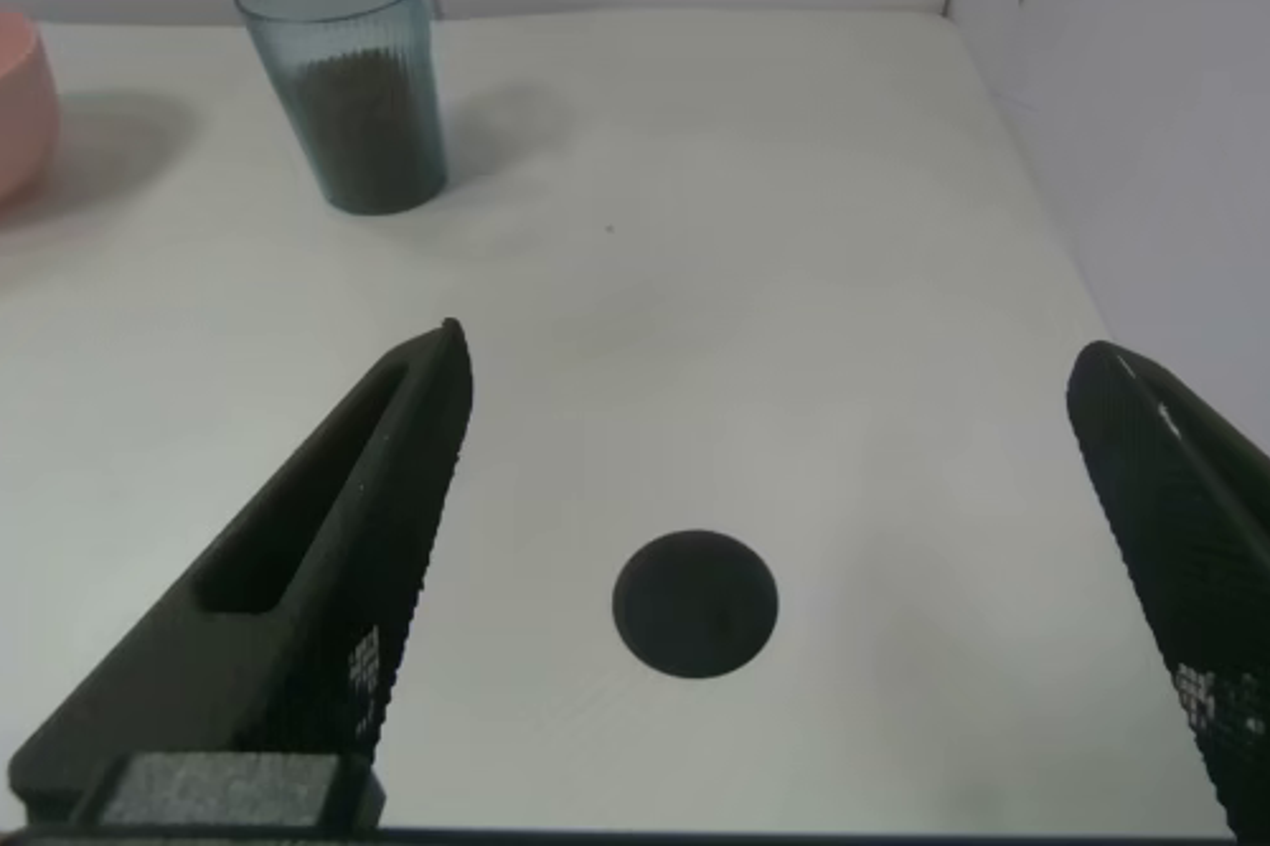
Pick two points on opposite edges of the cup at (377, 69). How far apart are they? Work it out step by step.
True size ≈ 7.6 cm
Opposite edges: (285, 111), (429, 47)
Apparent size = √((429 - 285)² + (111 - 47)²) = 158 px
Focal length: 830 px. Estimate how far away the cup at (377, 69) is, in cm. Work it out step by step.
Depth = focal length × true size / apparent size = 830 × 7.6 / 158 = 39.9 cm
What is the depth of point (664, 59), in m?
0.583
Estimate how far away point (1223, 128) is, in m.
0.319
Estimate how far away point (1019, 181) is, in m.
0.484
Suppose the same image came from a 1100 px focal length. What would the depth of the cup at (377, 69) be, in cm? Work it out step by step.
Depth = focal length × true size / apparent size = 1100 × 7.6 / 158 = 52.9 cm
